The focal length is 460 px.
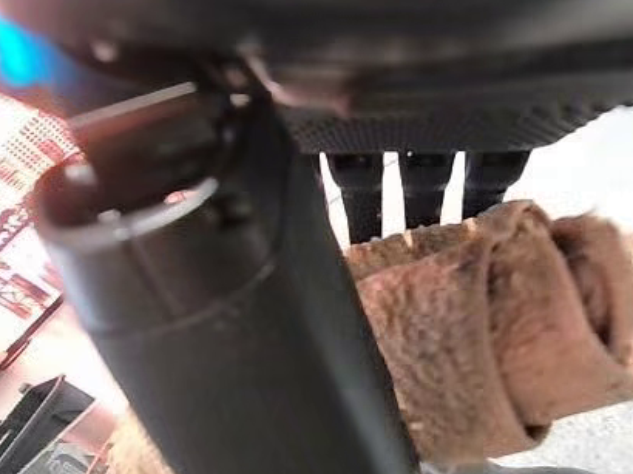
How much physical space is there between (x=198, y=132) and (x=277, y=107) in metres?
0.013

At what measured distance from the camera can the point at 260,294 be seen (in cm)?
6.2

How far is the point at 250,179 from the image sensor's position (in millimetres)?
59

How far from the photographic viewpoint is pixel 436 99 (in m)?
0.063

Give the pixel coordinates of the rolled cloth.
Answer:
(508, 329)

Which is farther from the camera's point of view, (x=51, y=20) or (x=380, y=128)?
(x=380, y=128)

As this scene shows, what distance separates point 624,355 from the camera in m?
0.093

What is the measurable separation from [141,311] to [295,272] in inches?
0.77

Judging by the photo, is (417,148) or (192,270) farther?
(417,148)

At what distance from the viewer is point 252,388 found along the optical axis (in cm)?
6.6

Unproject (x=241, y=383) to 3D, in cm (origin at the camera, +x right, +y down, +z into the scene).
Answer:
(-1.0, 2.0, 6.5)

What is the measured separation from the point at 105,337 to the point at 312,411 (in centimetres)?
3.0

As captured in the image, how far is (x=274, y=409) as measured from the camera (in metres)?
0.068

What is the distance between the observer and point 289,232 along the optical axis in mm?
65

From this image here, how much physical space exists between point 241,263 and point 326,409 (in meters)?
0.028

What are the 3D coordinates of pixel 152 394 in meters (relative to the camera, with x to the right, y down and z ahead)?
(-0.023, 0.022, 0.067)

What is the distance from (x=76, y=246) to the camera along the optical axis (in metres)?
0.058
